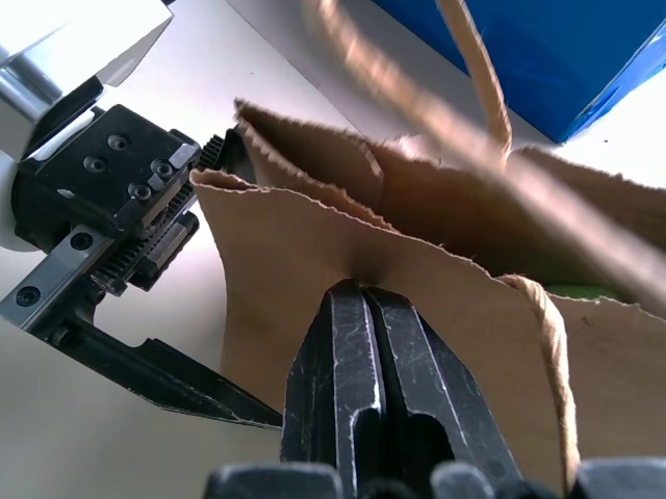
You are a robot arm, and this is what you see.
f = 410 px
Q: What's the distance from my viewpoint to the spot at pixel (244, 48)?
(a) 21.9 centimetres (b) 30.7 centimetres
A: b
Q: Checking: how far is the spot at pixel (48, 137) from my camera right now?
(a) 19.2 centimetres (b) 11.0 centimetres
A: b
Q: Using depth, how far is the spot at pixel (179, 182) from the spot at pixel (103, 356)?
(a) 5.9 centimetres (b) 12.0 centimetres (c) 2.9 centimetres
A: a
